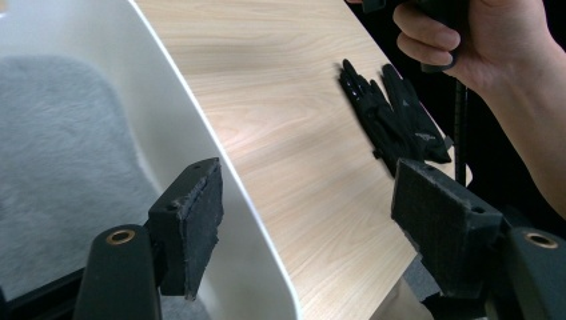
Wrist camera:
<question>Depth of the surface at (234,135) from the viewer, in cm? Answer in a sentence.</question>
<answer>Measured from the camera, the surface at (234,135) is 31.2 centimeters away.</answer>
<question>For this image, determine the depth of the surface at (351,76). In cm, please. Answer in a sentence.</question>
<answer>The distance between the lens and the surface at (351,76) is 47.0 centimeters.</answer>
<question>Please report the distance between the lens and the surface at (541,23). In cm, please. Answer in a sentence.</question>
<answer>The surface at (541,23) lies at roughly 19.3 centimeters from the camera.</answer>
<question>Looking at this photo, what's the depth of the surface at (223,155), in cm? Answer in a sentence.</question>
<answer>The z-distance from the camera to the surface at (223,155) is 17.8 centimeters.</answer>
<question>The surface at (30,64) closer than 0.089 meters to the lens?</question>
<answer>No</answer>
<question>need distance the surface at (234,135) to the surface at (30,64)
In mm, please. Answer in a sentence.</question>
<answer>Measured point to point, the surface at (234,135) and the surface at (30,64) are 172 millimeters apart.</answer>
